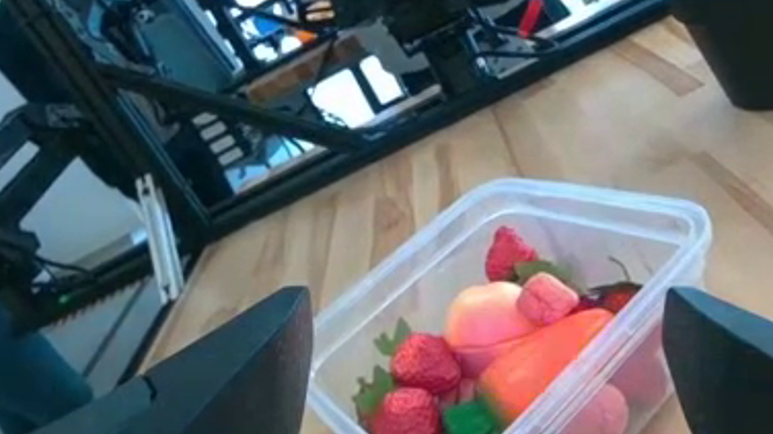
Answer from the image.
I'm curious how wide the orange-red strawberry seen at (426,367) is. About 31 millimetres.
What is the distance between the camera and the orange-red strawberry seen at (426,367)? About 313 millimetres.
